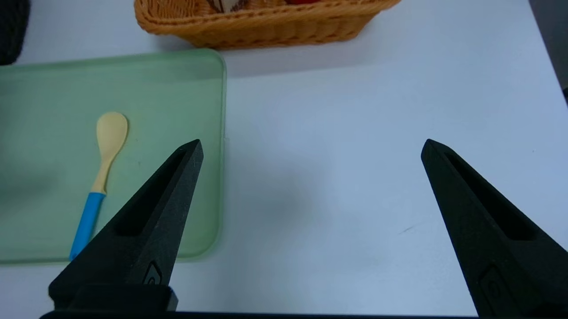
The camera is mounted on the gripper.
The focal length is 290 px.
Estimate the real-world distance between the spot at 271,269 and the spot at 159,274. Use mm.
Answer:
242 millimetres
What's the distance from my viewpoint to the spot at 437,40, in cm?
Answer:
37.4 centimetres
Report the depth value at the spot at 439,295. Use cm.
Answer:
28.5 centimetres
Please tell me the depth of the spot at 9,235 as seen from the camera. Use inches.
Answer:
13.2 inches
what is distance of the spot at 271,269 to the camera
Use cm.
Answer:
30.5 centimetres
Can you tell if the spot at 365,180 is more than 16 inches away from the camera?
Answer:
no
